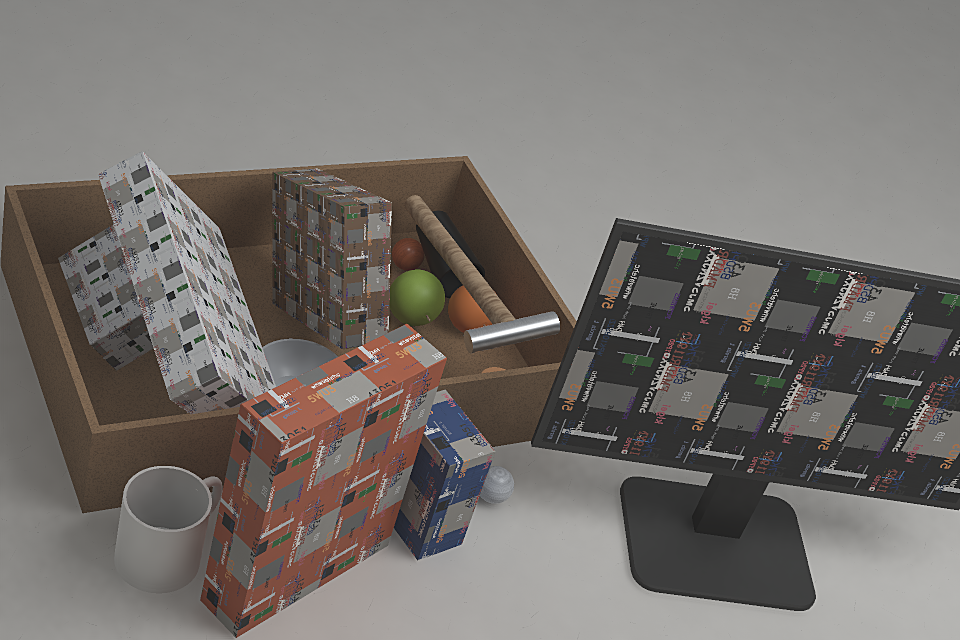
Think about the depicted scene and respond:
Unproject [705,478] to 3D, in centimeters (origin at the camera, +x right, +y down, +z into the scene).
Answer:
(27.4, 19.2, 190.7)

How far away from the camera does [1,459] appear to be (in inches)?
65.44

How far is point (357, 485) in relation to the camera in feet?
5.09

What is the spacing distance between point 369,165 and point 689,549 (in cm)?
63.6

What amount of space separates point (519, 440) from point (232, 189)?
1.547 feet

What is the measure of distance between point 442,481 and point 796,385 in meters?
0.39

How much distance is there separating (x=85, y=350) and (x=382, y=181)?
17.88 inches

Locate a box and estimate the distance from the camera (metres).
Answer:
(443, 481), 1.618 metres

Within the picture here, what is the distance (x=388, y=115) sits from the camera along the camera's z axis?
2.33m

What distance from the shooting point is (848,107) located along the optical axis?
2.69 meters

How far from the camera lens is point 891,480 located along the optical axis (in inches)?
69.20

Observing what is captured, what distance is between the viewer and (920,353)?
1631mm

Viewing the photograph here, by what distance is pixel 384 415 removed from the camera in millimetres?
1501

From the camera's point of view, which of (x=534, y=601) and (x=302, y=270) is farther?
(x=302, y=270)

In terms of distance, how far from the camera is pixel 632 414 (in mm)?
1675

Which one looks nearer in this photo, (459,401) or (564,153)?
(459,401)

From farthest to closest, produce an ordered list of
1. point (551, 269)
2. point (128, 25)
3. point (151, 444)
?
point (128, 25)
point (551, 269)
point (151, 444)

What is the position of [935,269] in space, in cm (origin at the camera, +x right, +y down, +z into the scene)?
(68.9, -7.6, 237.8)
